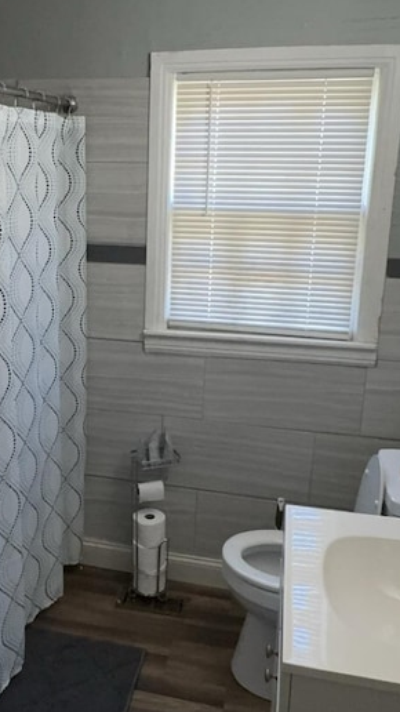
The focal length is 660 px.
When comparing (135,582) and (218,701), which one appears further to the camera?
(135,582)

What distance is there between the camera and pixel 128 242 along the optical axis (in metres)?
2.50

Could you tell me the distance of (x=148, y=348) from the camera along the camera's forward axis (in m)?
2.56

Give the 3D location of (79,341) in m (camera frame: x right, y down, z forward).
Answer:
(-0.47, -0.06, 2.51)

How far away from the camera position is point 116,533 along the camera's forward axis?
109 inches

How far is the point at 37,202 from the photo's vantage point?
6.86 feet

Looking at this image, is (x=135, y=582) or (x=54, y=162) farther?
(x=135, y=582)

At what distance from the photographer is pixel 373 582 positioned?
5.19 ft

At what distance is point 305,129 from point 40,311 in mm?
1118

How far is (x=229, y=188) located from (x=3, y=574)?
1540 millimetres

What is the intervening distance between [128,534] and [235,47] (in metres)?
1.92

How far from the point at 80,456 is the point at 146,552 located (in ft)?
1.49

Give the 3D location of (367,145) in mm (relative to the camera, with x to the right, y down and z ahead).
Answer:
(557, -720, 2329)

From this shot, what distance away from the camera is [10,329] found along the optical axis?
1.97 metres

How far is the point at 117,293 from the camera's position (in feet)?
8.35

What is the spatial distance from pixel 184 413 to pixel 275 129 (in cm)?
110

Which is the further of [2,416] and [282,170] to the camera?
[282,170]

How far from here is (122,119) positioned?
239 cm

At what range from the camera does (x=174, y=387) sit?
8.47ft

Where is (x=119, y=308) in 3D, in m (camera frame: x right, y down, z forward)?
(-0.32, -0.19, 2.56)

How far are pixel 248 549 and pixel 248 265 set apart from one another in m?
1.01
